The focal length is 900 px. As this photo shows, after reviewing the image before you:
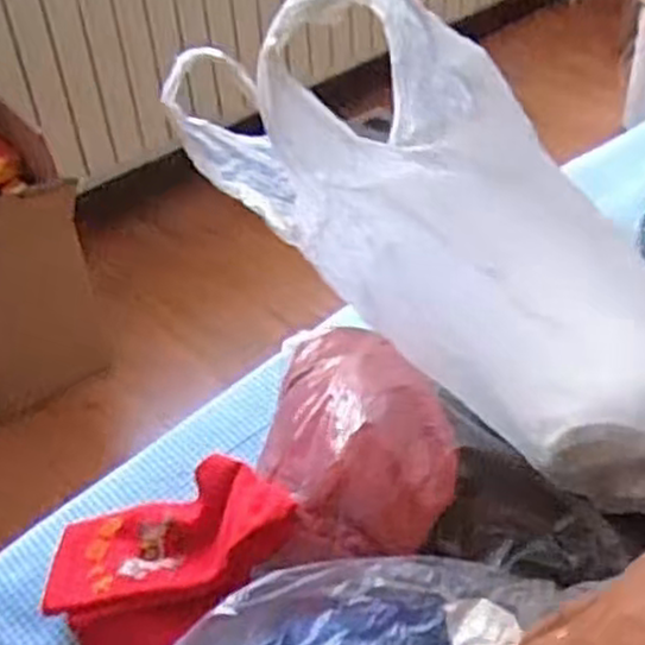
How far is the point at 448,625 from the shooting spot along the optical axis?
0.467 meters

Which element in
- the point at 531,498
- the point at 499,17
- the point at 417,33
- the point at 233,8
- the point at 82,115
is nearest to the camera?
the point at 417,33

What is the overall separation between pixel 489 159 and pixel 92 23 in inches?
50.10

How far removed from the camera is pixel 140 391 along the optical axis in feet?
5.088

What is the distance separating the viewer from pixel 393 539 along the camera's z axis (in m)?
0.508

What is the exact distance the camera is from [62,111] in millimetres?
1561

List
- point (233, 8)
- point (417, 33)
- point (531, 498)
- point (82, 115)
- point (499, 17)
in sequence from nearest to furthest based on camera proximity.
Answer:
1. point (417, 33)
2. point (531, 498)
3. point (82, 115)
4. point (233, 8)
5. point (499, 17)

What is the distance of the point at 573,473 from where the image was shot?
50.1 cm

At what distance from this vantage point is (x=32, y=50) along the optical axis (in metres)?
1.491

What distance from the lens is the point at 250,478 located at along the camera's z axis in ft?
1.833

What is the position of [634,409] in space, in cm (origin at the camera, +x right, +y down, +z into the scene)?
(17.1, 4.8, 48.5)

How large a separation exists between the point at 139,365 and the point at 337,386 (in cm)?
99.9

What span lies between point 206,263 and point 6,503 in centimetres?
55.0

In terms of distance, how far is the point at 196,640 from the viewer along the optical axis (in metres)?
0.476

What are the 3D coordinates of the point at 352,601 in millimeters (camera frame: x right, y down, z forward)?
(16, 149, 478)

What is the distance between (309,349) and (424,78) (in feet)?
0.753

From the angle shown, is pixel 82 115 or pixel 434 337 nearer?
pixel 434 337

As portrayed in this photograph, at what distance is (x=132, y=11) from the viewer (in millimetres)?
1585

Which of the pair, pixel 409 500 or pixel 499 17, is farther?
pixel 499 17

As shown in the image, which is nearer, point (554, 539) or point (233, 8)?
point (554, 539)

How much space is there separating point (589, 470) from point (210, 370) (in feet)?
3.843

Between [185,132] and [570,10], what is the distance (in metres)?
2.140

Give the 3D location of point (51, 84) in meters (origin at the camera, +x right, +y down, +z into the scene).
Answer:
(-0.452, -0.397, 1.533)
